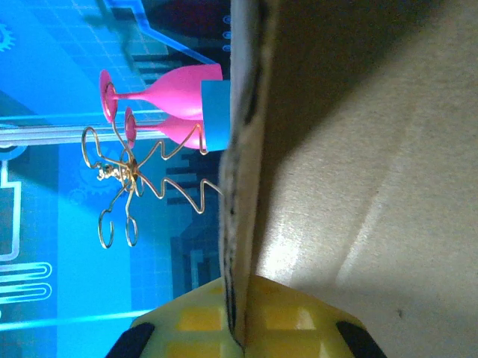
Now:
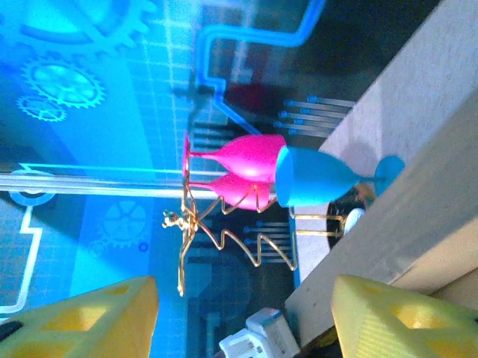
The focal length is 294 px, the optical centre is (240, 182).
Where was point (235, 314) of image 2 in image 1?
[217, 250]
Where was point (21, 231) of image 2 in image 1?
[2, 186]
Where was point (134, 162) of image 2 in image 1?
[93, 107]
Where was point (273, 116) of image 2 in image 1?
[219, 39]
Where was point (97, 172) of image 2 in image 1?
[61, 120]
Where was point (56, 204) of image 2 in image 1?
[30, 156]
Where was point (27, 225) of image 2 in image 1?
[6, 180]
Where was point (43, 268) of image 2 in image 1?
[29, 219]
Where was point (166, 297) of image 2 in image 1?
[148, 238]
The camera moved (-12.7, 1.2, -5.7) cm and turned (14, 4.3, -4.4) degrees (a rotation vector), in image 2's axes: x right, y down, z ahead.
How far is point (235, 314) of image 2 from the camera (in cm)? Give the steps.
Match in image 1: (217, 250)
Lens distortion: small
Without the rotation = (217, 250) rotated by (-14, -4.3, 4.4) degrees = (183, 330)
Parallax in x = 183 − 235 = -52 px
Pixels from centre = 183 − 240 = -57 px
Depth = (focal length × move right − pixels from centre × move ahead) / parallax = (294 × (-12.7) − (-57) × (-5.7)) / (-52) = (-3733.8 − 324.9) / (-52) = -4058.7 / (-52) = 78.1 cm
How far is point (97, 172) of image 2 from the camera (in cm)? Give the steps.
Match in image 1: (61, 120)
Lens distortion: small
Without the rotation = (61, 120) rotated by (-14, -4.3, 4.4) degrees = (37, 177)
Parallax in x = 37 − 97 = -60 px
Pixels from centre = 37 − 240 = -203 px
Depth = (focal length × move right − pixels from centre × move ahead) / parallax = (294 × (-12.7) − (-203) × (-5.7)) / (-60) = (-3733.8 − 1157.1) / (-60) = -4890.9 / (-60) = 81.5 cm
